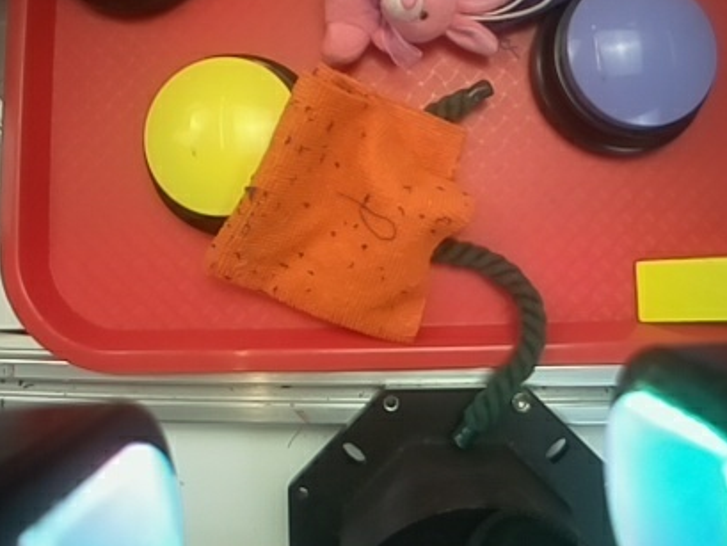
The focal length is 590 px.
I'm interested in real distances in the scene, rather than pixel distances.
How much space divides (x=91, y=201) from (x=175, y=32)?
0.093m

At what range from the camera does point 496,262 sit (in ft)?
0.895

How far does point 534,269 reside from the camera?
283mm

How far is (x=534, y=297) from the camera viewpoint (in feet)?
0.881

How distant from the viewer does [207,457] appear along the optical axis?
29.3cm

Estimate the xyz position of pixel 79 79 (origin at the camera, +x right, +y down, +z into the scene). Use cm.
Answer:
(-14.2, -9.6, 28.9)

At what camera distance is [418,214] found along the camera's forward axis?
244mm

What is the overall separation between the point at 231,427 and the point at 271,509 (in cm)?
4.4

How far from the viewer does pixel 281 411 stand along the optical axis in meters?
0.289

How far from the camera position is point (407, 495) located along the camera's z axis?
0.222m

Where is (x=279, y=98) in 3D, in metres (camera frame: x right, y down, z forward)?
(-0.036, -0.075, 0.251)

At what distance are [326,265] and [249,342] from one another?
53 millimetres

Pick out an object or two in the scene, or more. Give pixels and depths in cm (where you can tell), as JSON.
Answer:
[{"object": "orange speckled knitted cloth", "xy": [343, 203], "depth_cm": 25.6}, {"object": "red tray", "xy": [79, 276], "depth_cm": 29.2}, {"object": "dark green rope", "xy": [532, 315]}, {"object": "yellow button", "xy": [215, 123], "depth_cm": 25.2}]

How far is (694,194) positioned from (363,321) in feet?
0.582

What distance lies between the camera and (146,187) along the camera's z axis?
0.289 m
